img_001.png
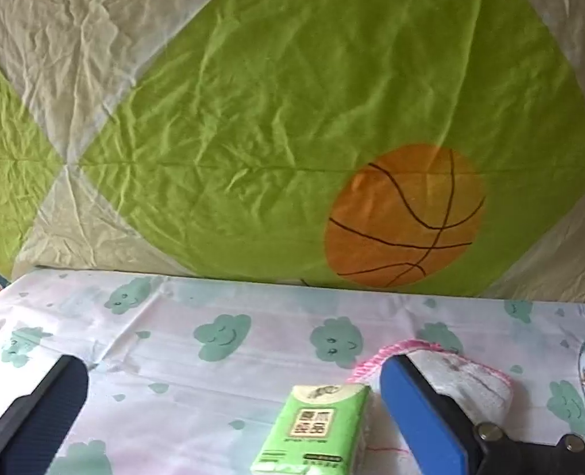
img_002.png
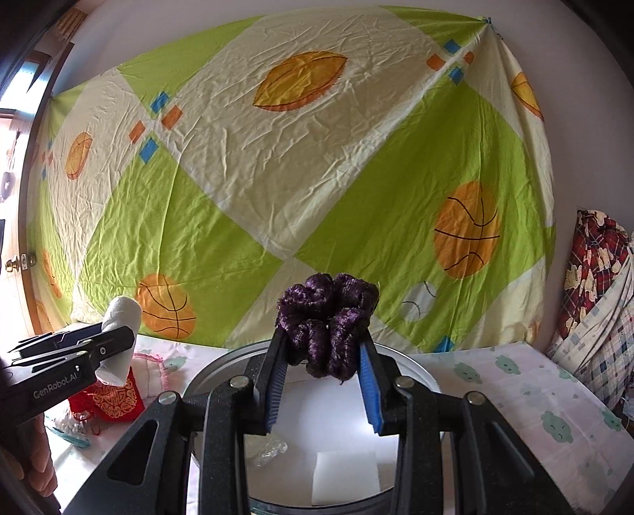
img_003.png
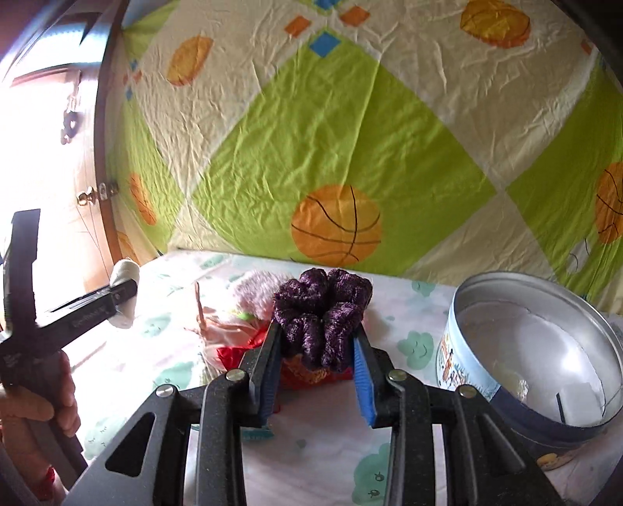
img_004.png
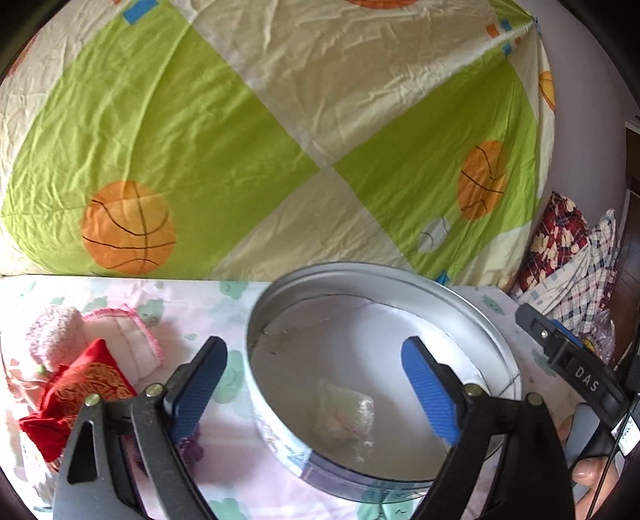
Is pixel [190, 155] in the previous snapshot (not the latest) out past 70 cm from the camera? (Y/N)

N

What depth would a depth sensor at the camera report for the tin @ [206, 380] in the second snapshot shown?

24.8 cm

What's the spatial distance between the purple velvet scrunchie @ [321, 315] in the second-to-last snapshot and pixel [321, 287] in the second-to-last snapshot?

1.5 cm

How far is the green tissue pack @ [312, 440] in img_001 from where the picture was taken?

15.3 cm

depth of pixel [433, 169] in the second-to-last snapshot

27.2 cm

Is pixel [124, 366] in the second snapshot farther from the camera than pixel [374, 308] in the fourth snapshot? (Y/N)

N

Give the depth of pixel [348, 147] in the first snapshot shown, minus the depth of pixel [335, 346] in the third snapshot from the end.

15.7 cm

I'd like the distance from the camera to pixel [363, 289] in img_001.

34.6 cm

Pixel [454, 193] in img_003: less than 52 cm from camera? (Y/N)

Y

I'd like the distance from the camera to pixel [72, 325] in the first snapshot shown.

27.3 cm

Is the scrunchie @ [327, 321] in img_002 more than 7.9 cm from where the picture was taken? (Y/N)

Y

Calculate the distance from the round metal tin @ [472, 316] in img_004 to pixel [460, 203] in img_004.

20.2 cm

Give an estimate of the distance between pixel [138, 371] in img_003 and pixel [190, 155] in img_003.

39.4 cm

